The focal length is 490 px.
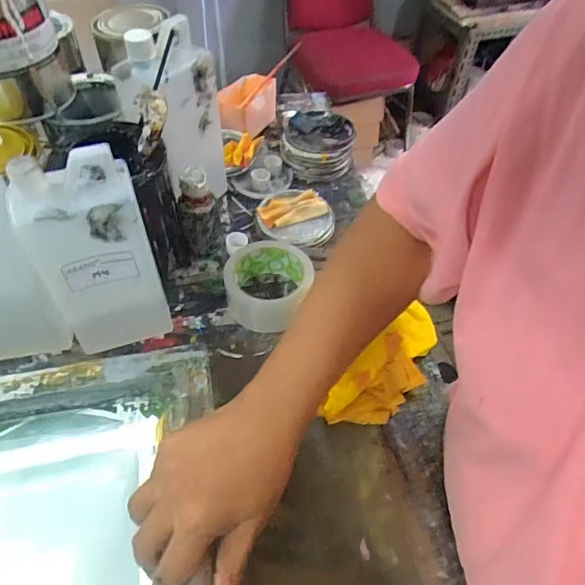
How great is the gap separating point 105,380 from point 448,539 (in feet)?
1.097

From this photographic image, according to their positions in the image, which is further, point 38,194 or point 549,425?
point 38,194

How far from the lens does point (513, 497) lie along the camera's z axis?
0.971 feet

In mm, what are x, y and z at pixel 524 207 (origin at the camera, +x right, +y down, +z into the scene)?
(126, -46, 264)

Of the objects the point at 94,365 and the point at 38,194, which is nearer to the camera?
the point at 38,194

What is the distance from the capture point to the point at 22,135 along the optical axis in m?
0.504

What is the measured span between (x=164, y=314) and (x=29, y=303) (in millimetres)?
125

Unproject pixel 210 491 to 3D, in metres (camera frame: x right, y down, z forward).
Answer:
(-0.054, 0.131, 0.324)

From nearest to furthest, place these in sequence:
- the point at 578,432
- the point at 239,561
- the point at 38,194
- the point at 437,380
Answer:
the point at 578,432, the point at 239,561, the point at 38,194, the point at 437,380

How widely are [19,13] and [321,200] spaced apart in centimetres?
38.6

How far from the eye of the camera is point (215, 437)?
35.1cm

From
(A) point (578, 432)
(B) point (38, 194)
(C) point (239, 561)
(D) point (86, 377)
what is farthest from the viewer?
(D) point (86, 377)

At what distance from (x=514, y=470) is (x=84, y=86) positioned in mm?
596

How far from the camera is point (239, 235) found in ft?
2.043

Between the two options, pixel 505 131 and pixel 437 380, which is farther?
pixel 437 380

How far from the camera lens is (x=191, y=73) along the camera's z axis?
50.6cm

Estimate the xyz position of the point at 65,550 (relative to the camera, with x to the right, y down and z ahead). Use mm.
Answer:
(-186, 212, 404)

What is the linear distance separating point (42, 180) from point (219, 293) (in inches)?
9.82

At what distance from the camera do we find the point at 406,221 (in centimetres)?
40.8

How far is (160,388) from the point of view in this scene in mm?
482

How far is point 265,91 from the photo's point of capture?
2.542 ft

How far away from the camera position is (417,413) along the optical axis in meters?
0.486

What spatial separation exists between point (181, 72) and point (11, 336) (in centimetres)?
31.5
